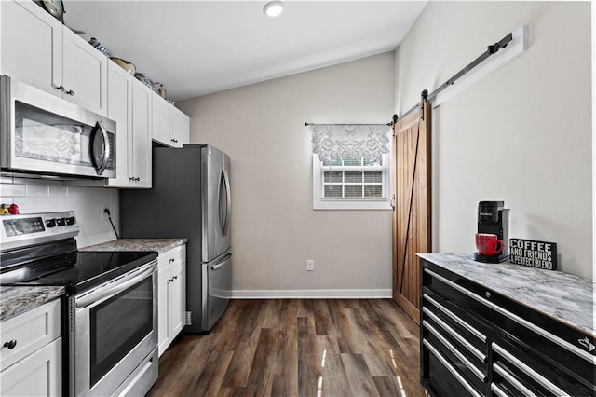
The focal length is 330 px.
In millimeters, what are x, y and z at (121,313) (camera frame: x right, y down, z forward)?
(-970, 632, 1833)

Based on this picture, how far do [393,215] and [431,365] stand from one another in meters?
2.30

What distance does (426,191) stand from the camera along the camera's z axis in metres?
3.03

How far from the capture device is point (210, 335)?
306 centimetres

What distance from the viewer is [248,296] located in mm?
4145

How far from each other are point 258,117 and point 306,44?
3.69ft

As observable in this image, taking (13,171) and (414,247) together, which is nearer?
(13,171)

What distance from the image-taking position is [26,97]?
1.53m

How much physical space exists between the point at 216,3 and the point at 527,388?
109 inches

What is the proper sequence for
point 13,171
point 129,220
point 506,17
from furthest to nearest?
point 129,220
point 506,17
point 13,171

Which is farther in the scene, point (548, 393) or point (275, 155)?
point (275, 155)

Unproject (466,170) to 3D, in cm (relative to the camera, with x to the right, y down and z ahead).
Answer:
(124, -21, 246)

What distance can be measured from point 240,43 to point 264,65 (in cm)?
63

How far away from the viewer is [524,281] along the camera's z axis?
1.40m

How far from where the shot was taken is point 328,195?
421cm

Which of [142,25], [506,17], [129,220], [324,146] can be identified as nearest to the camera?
[506,17]

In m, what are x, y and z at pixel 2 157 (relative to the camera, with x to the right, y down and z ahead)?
(-1.29, -0.18, 1.45)

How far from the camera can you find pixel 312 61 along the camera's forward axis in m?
3.87

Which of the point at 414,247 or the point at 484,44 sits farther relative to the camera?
the point at 414,247

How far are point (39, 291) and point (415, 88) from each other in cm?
343

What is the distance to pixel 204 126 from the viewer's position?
13.7 feet

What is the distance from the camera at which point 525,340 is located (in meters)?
1.15

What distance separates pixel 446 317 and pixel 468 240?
0.87 metres
